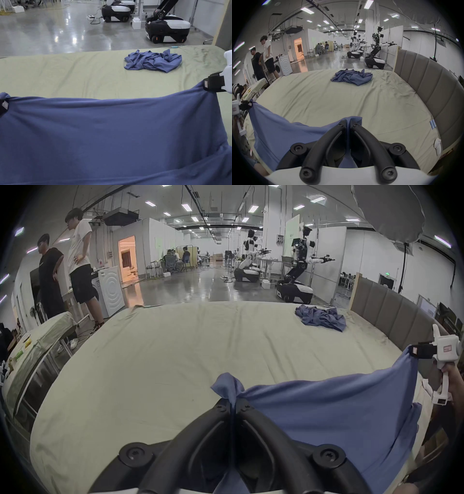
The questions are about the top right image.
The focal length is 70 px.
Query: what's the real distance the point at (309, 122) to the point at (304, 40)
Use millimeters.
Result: Estimated: 7966 mm.
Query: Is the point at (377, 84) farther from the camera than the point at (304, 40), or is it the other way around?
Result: The point at (304, 40) is more distant.
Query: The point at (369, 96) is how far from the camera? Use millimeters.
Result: Around 427 mm.
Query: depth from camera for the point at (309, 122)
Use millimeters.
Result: Somewhere near 284 mm.
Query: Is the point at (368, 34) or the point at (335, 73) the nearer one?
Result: The point at (335, 73) is nearer the lens.
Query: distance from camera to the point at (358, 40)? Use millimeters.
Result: Estimated at 3339 mm.
